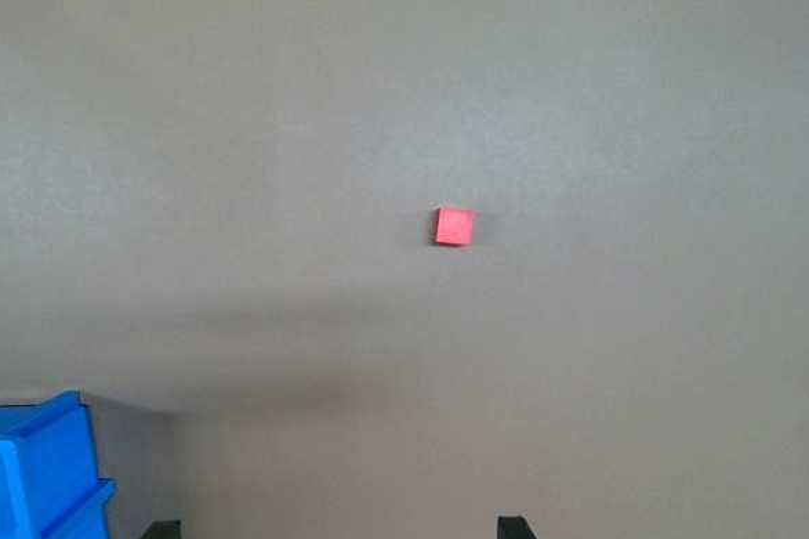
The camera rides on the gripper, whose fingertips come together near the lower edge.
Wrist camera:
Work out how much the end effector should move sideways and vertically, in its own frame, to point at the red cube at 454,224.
right 4 in; up 5 in

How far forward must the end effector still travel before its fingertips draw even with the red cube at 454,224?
16 in

